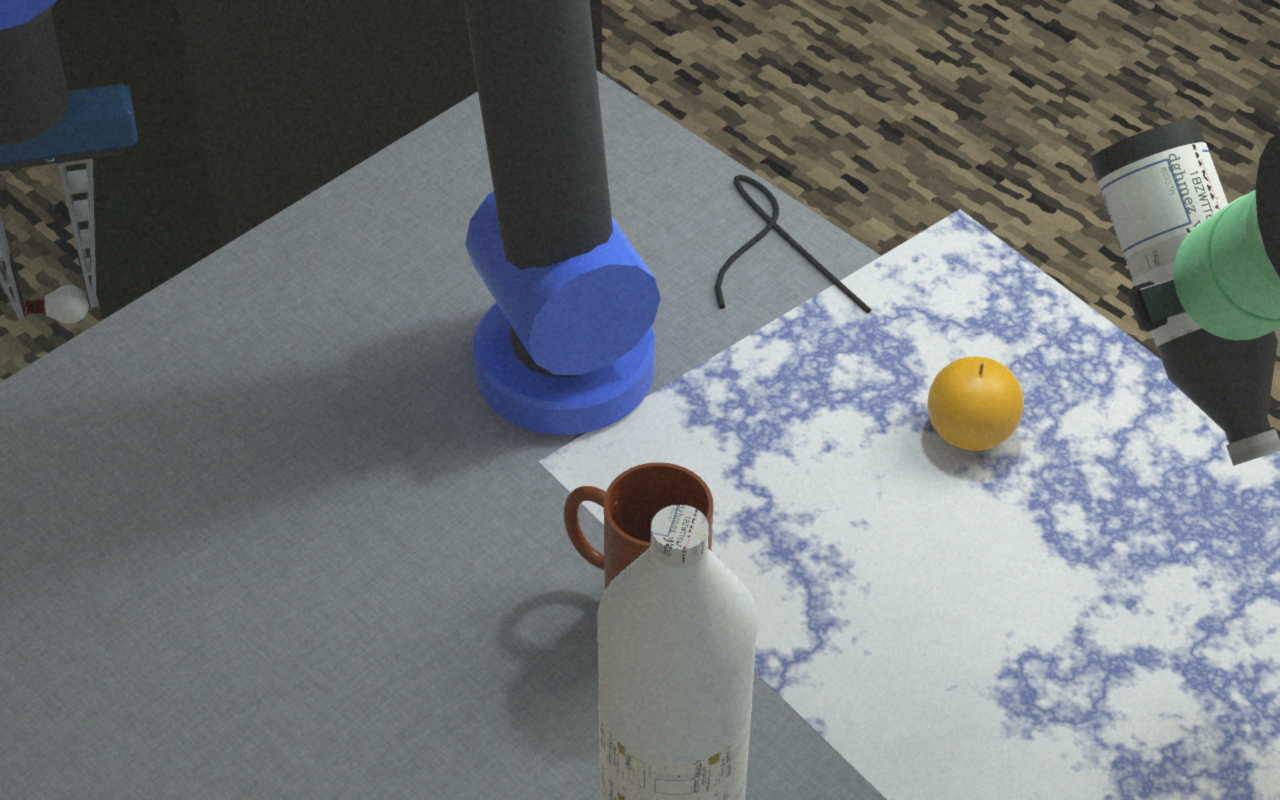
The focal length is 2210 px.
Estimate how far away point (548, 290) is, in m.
1.51
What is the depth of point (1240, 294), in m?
1.18
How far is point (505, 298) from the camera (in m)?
1.55
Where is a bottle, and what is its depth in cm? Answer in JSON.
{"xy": [1151, 231], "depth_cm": 129.4}
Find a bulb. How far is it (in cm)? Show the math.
Location: (61, 304)
Edges: (25, 304), (88, 304)
Size in pixels = 88 - 25 = 63 px
Real size ≈ 3.9 cm
Depth = focal length · real size / size in pixels = 2210 · 3.9 / 63 = 136.8 cm
